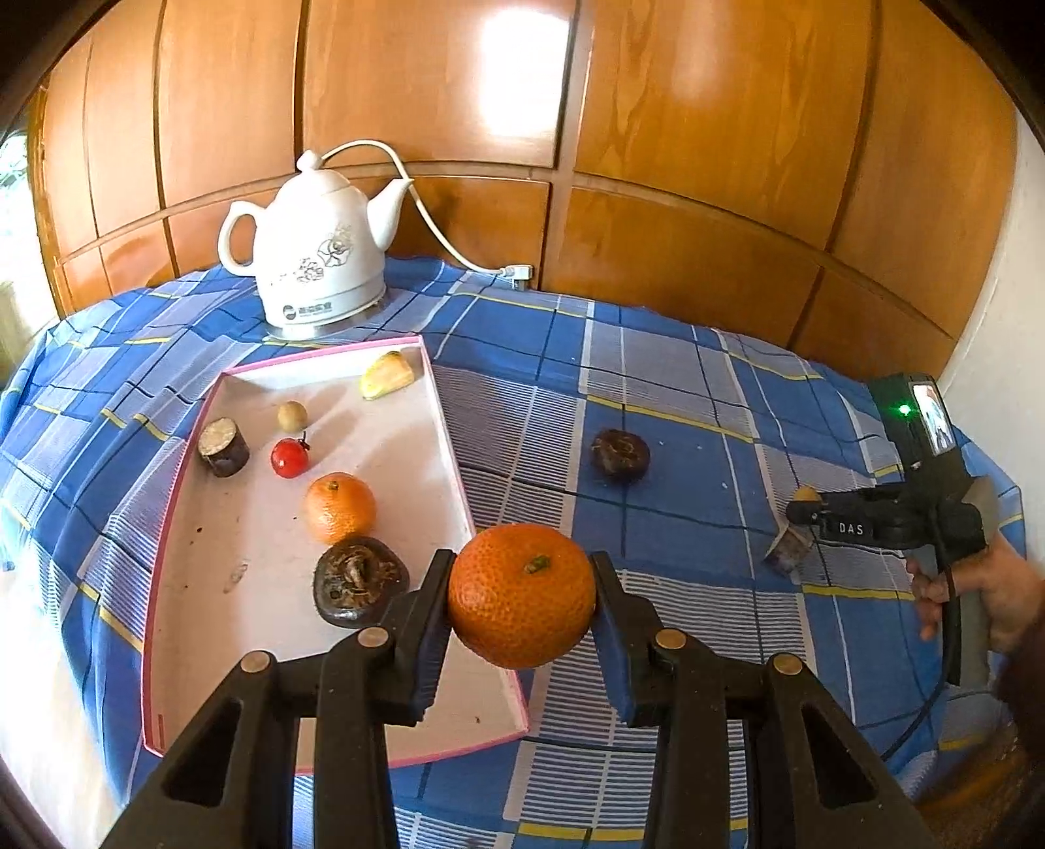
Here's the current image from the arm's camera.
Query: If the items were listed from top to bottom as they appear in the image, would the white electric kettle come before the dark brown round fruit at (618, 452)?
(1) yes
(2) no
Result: 1
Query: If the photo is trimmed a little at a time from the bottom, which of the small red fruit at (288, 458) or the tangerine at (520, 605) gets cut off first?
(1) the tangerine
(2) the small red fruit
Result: 1
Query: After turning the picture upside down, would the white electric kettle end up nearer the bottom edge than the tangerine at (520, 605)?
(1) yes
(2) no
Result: 1
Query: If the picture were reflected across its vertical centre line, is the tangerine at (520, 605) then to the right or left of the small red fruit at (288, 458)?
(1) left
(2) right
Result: 1
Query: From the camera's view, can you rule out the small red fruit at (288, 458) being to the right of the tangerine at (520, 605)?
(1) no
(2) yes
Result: 2
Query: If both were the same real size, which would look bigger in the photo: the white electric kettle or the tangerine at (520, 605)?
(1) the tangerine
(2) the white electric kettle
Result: 1
